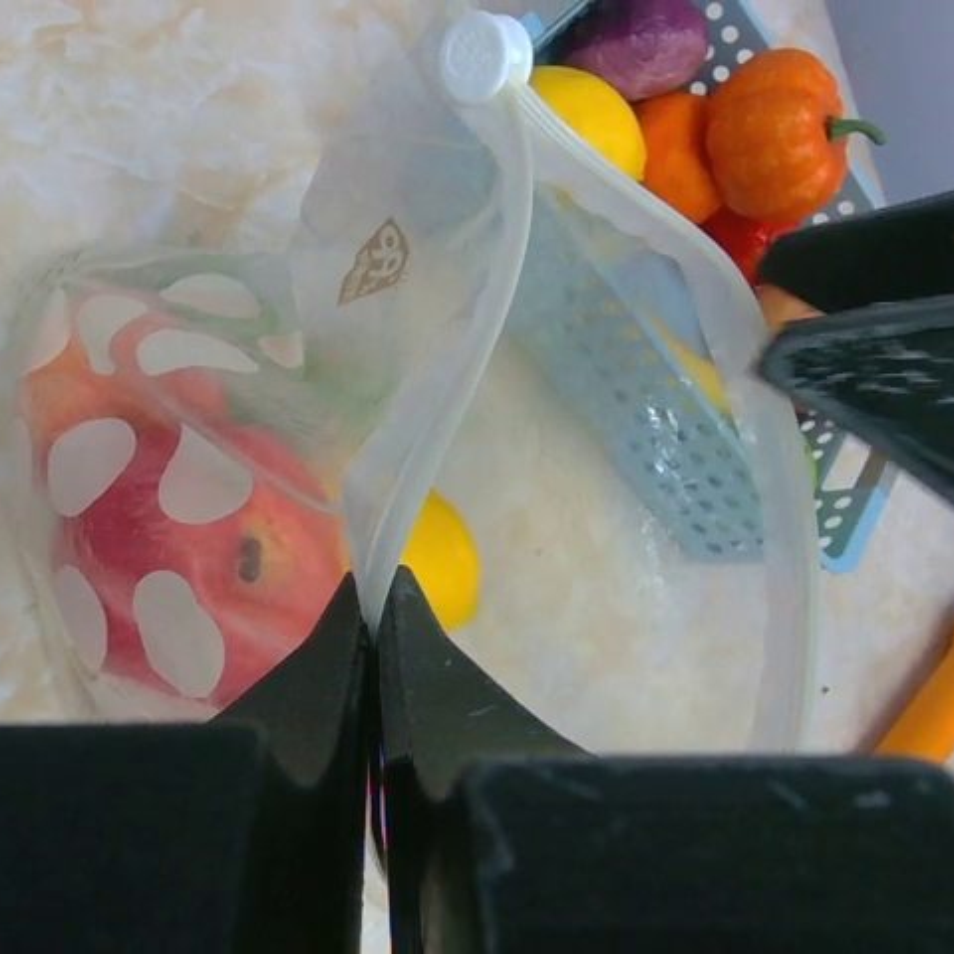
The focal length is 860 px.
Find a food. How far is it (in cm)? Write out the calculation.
Location: (636, 38)
Edge pixels: (565, 50), (706, 50)
Apparent size = 706 − 565 = 141 px
Actual size ≈ 7.3 cm
Distance from the camera = focal length × actual size / apparent size = 860 × 7.3 / 141 = 44.5 cm
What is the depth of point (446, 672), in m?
0.10
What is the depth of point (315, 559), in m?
0.22
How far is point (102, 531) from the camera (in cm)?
21.8
